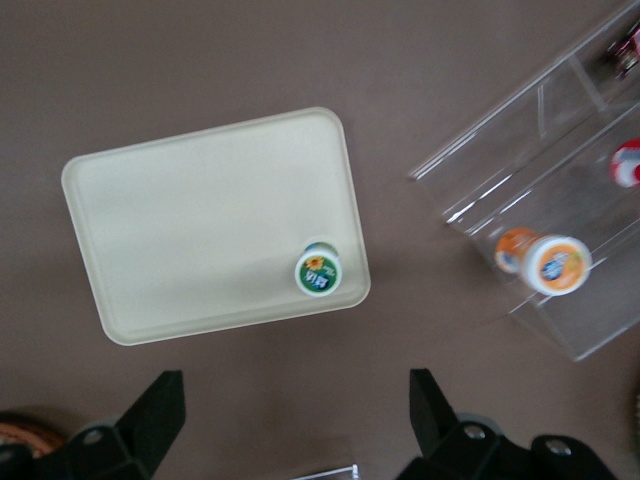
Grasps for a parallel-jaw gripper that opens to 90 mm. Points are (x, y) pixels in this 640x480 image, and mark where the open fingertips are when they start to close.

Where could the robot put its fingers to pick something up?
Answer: [[289, 264], [349, 274]]

